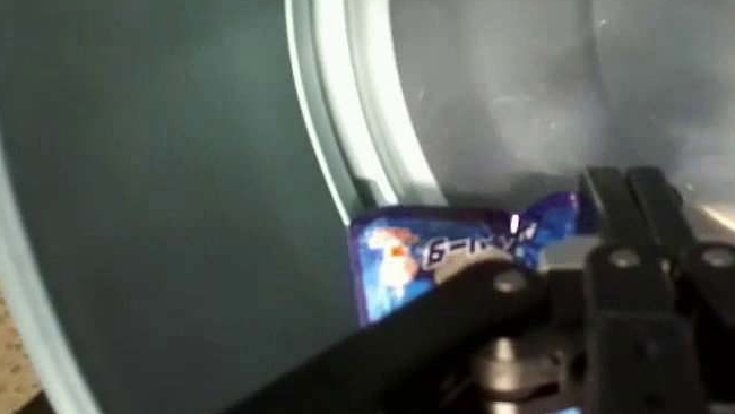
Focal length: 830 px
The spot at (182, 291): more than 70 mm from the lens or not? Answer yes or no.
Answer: yes
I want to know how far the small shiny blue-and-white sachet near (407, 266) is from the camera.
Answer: 16.9 cm
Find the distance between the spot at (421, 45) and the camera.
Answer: 18.4 cm
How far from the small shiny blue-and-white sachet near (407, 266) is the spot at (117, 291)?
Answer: 5.4 cm
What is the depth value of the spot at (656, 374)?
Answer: 9.1 cm
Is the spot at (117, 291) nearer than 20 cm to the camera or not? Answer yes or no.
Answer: yes
